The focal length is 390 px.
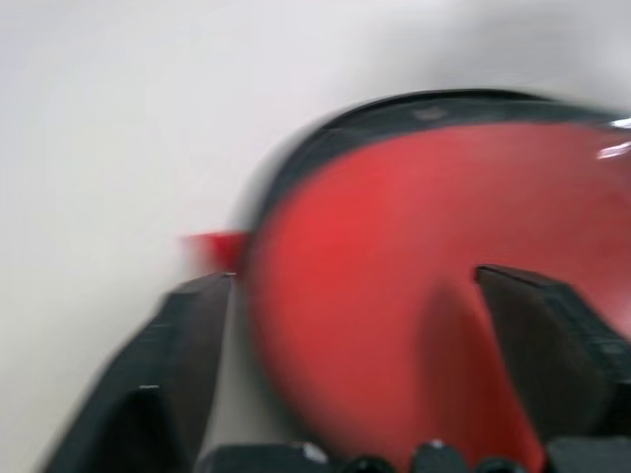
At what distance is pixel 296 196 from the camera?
13.2cm

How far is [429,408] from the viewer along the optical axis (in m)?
0.092

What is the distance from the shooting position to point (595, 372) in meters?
0.063

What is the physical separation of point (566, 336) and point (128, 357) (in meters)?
0.076

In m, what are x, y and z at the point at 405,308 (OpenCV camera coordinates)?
(0.024, 0.019, 0.106)

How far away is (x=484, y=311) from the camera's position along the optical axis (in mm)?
102

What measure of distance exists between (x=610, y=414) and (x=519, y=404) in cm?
3.1

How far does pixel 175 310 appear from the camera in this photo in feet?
0.242

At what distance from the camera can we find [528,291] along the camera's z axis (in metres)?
0.080

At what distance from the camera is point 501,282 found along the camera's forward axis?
91 millimetres

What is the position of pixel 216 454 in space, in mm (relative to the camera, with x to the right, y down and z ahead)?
(-14, 31, 55)

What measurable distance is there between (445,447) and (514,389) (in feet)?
0.122

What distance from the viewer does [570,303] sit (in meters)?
0.073

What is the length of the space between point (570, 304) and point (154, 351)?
7.6cm

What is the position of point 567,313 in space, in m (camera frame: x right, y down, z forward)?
(0.046, 0.014, 0.071)

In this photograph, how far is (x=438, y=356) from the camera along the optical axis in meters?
0.098

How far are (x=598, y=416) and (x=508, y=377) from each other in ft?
0.103

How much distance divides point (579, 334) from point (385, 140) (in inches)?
3.97
